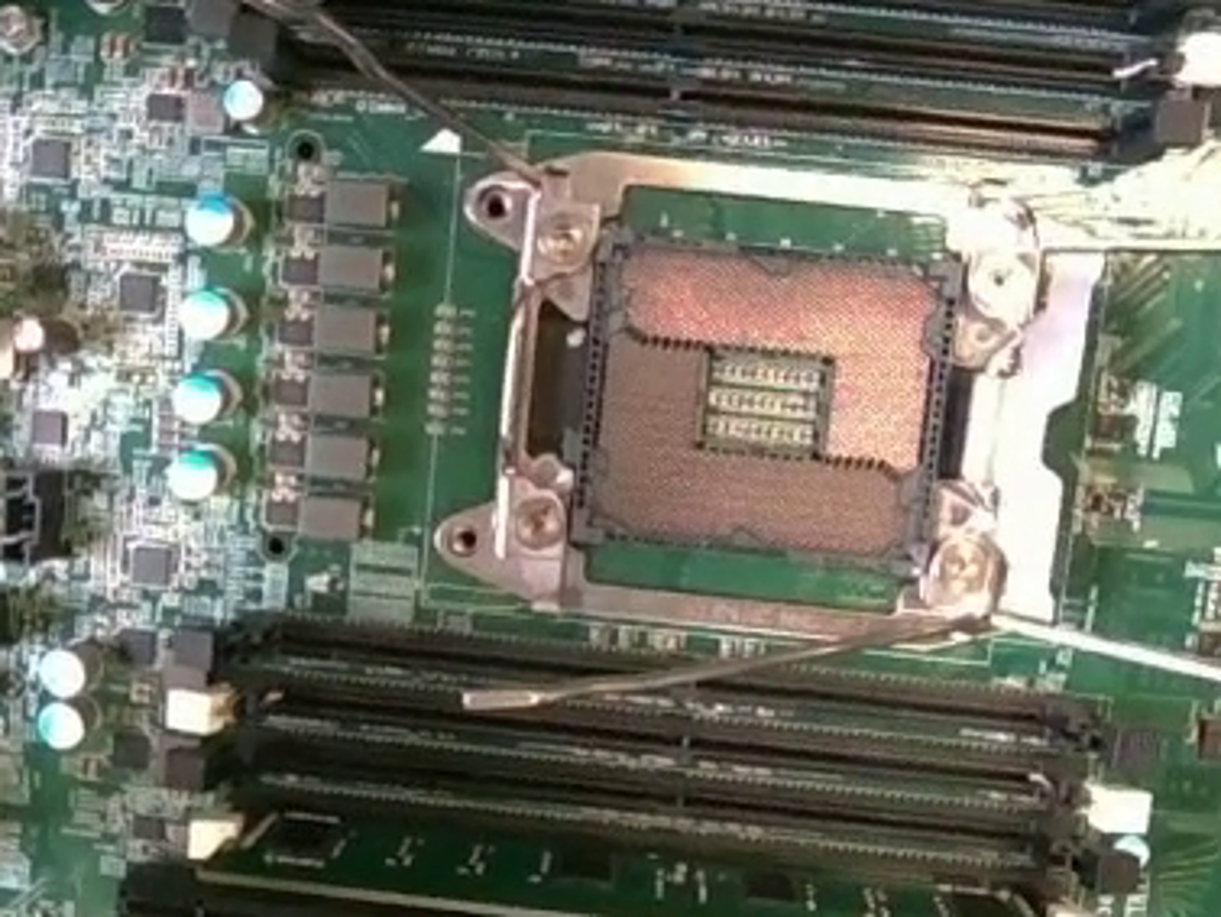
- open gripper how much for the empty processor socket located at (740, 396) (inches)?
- 2.4 in
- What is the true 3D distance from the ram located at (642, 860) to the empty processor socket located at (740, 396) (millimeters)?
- 79 mm
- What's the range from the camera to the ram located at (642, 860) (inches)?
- 8.4 in
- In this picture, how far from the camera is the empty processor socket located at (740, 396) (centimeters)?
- 21.2 cm
